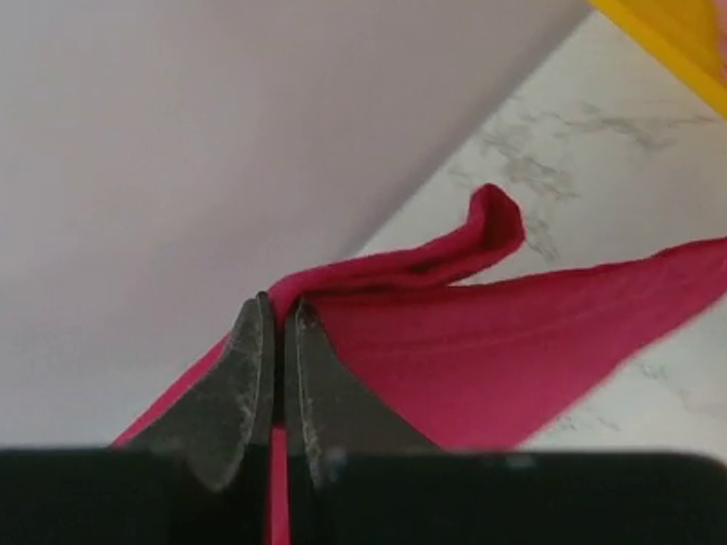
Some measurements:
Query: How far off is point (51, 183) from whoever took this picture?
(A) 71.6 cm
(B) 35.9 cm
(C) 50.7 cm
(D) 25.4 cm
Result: (C) 50.7 cm
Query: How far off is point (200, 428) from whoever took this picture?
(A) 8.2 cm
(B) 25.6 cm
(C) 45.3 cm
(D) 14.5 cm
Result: (A) 8.2 cm
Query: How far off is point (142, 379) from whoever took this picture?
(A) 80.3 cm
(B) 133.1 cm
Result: (A) 80.3 cm
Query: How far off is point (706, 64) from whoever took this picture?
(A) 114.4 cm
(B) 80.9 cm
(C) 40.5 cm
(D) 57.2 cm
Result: (C) 40.5 cm
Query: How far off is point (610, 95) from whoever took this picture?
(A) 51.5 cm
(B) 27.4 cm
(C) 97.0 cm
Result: (A) 51.5 cm
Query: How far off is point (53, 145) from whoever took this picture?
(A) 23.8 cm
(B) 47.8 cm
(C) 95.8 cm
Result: (B) 47.8 cm
